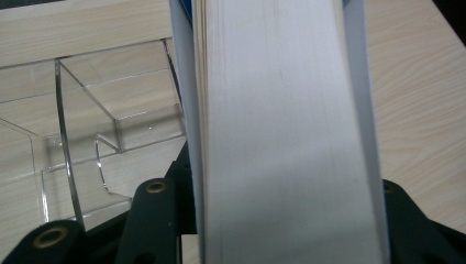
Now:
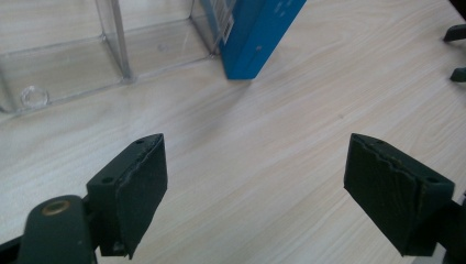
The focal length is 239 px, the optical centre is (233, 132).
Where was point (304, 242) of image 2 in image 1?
out of view
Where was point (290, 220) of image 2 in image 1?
out of view
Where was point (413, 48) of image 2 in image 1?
[443, 193]
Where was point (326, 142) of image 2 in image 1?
out of view
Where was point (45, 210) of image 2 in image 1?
on the gripper
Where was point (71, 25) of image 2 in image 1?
[108, 188]
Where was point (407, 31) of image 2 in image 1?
[439, 170]
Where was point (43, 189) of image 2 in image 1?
out of view
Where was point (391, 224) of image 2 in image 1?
on the gripper
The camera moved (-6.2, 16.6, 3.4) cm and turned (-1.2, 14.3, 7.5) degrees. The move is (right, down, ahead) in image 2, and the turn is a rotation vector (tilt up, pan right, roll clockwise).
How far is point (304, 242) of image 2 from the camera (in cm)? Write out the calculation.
In image 1: out of view, so can't triangulate
Estimated depth ≈ 19.9 cm
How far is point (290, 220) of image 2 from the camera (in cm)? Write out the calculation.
In image 1: out of view, so can't triangulate
Estimated depth ≈ 20.0 cm
